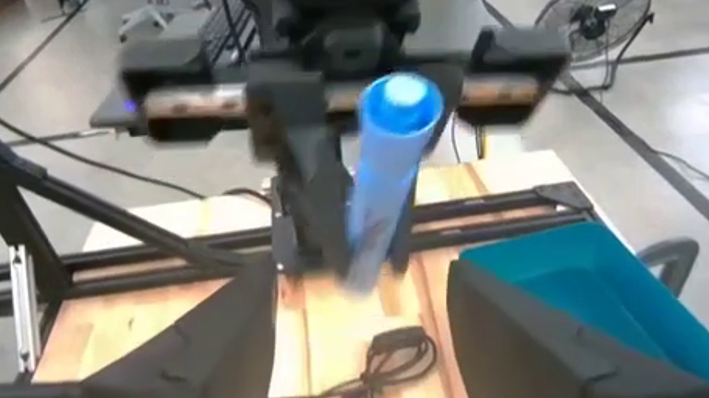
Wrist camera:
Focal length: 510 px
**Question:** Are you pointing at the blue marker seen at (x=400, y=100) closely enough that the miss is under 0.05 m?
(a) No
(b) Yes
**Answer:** (b) Yes

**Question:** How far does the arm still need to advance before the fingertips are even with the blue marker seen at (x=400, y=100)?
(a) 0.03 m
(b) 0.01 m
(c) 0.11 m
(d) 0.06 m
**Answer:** (a) 0.03 m

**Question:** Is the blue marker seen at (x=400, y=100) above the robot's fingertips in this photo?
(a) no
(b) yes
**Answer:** (b) yes

